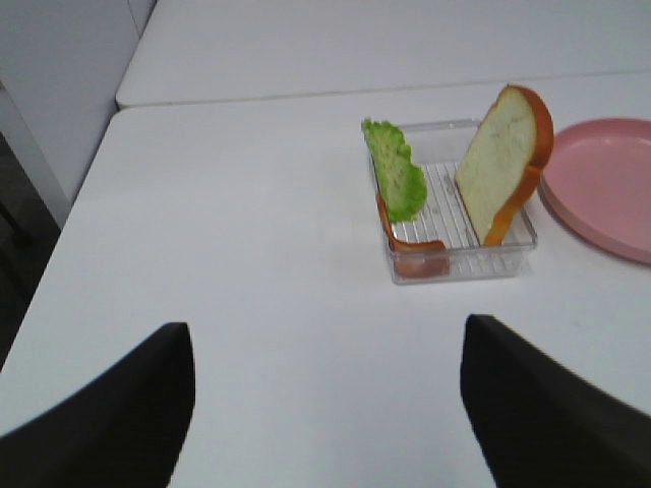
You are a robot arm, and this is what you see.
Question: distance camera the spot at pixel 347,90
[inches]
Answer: Approximately 28.3 inches

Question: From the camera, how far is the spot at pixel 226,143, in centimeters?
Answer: Approximately 64.5 centimeters

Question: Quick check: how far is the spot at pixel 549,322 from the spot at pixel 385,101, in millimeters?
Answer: Approximately 377 millimeters

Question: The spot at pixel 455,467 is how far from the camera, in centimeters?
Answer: Approximately 36.7 centimeters

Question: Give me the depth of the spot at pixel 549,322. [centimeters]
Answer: Approximately 44.7 centimeters

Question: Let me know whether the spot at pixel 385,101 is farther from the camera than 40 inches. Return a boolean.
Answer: False

